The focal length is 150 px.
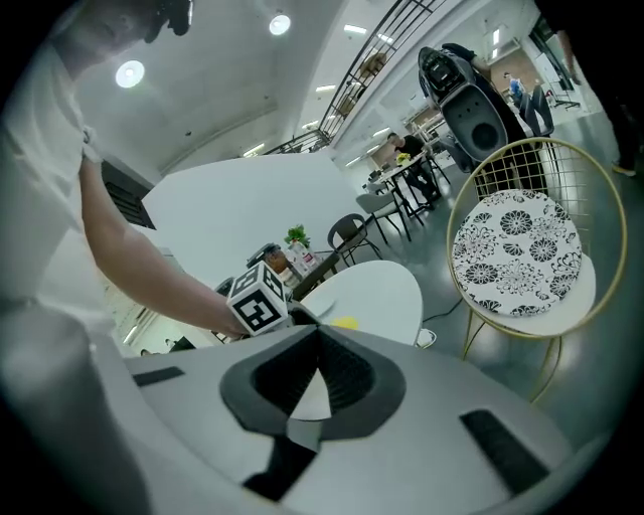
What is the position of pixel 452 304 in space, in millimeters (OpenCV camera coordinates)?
(856, 336, 787)

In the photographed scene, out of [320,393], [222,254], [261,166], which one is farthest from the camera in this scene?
[261,166]

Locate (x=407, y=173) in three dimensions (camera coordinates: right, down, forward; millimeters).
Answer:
(1411, -1314, 2152)

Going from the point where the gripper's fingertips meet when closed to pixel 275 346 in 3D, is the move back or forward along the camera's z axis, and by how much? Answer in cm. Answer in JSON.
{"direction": "back", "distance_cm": 3.7}

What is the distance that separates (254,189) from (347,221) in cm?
195.5

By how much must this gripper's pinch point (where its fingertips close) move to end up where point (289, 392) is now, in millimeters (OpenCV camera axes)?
(-11, 26, -40)

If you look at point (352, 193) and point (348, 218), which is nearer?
point (348, 218)

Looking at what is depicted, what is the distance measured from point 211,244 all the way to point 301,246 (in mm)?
2281

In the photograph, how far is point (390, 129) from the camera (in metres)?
3.259

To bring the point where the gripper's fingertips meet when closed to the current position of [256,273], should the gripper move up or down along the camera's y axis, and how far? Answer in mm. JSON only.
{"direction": "up", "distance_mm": 23}

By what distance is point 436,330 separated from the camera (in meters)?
0.729

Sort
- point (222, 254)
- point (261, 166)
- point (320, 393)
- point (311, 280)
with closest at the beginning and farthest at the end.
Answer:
point (320, 393), point (311, 280), point (222, 254), point (261, 166)

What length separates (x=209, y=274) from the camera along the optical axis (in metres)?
2.422

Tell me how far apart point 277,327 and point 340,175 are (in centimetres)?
376.7

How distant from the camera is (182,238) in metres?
2.288

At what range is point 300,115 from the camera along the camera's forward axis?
4.177 metres

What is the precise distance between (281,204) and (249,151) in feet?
10.499

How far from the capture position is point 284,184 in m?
2.886

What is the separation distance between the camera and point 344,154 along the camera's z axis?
4707 mm

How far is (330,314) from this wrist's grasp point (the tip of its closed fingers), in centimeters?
33.5

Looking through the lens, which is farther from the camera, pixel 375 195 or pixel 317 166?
pixel 317 166

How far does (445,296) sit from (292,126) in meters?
6.297

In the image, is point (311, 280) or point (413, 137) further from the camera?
point (413, 137)

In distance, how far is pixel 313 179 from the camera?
10.236 ft

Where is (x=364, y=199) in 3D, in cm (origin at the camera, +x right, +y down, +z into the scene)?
(53.2, -65.8, 177.7)

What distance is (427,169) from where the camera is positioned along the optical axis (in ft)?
6.648

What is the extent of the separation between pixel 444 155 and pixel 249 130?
224.79 inches
